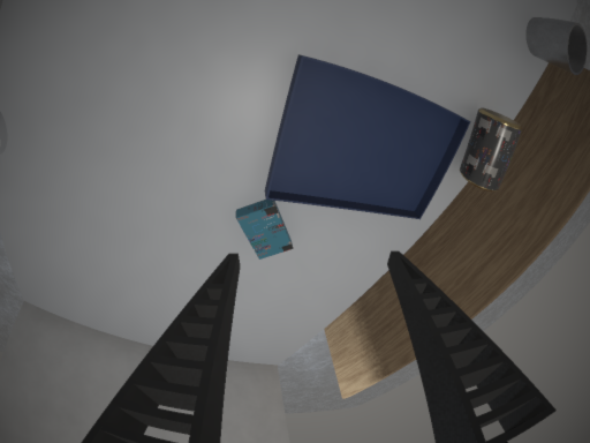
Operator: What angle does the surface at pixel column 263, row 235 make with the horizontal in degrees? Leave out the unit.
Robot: 0
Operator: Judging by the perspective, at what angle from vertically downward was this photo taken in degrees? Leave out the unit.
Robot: 40
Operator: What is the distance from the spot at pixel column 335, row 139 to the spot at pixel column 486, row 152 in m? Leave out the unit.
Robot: 0.218
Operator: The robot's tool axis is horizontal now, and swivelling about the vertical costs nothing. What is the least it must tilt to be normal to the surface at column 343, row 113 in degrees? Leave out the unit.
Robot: 90
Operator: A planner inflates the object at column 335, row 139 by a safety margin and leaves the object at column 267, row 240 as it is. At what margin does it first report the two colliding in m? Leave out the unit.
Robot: 0.007
